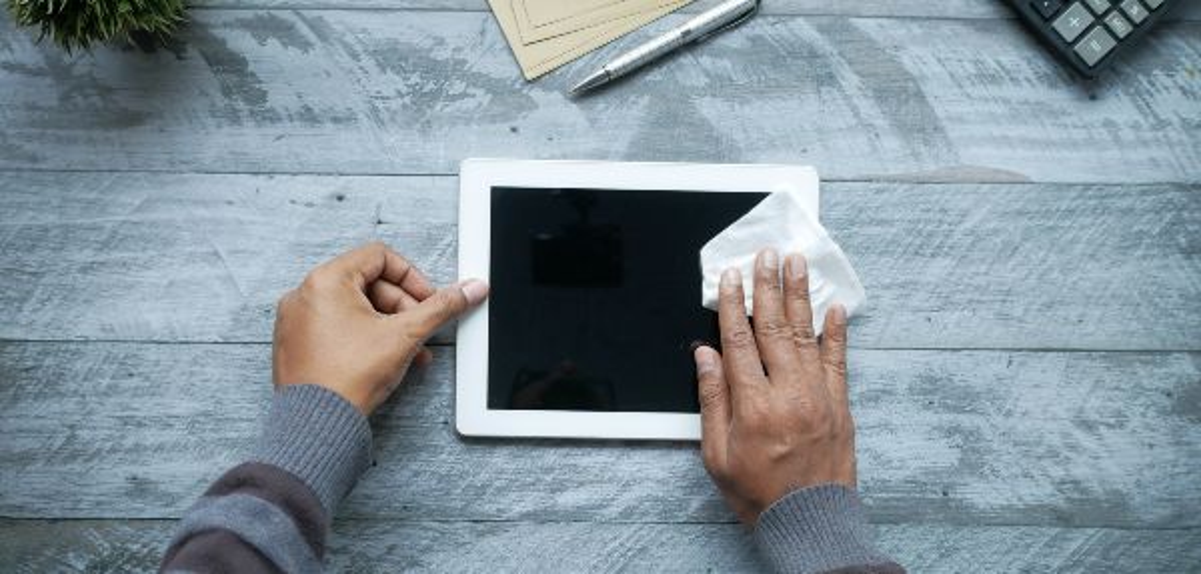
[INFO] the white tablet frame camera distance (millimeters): 1088
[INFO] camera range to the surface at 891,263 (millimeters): 1113
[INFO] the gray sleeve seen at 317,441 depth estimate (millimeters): 1029
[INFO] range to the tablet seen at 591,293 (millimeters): 1090
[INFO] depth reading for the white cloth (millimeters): 1087
